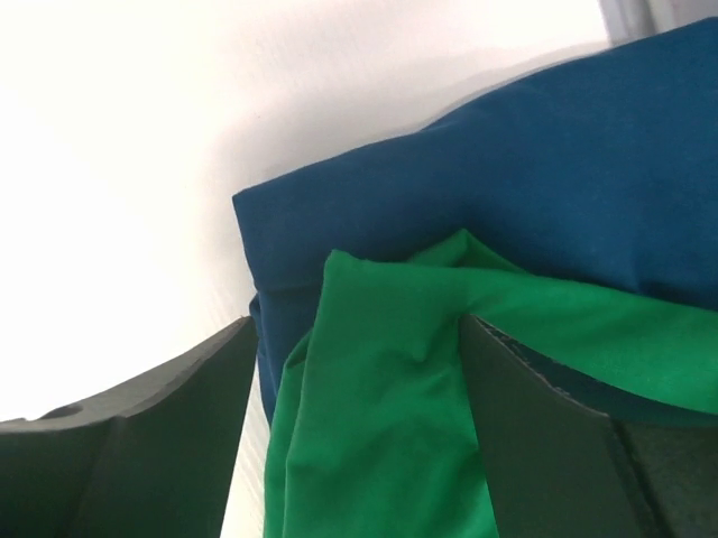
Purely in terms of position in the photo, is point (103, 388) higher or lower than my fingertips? Lower.
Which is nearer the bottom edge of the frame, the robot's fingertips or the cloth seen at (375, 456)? The cloth seen at (375, 456).
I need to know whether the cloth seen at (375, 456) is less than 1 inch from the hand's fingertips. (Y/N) N.
